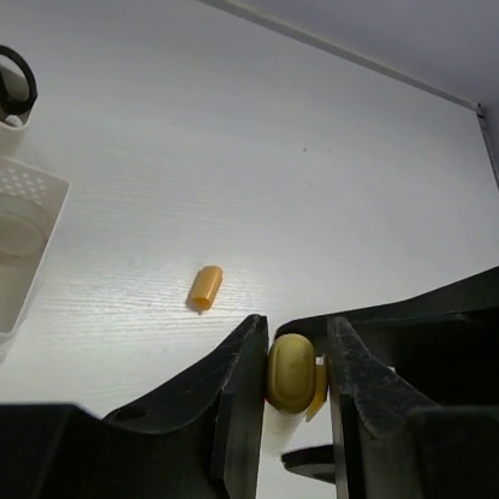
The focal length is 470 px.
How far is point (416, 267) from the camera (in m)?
0.686
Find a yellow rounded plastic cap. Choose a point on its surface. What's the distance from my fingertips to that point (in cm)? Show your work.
Where the fingertips would meet: pixel (297, 324), depth ≈ 14.9 cm
Yellow rounded plastic cap: pixel (292, 354), depth ≈ 14.2 cm
Ahead = object depth - fingertip depth = 14.2 - 14.9 = -0.7 cm
Right of the fingertips ≈ -0.1 cm
Down from the fingertips ≈ 0.8 cm
Distance = sqrt(ahead^2 + right^2 + down^2) = sqrt((-0.7)^2 + (-0.1)^2 + 0.8^2) = 1.1 cm
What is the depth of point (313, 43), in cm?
71.1
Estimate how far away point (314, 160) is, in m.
0.632
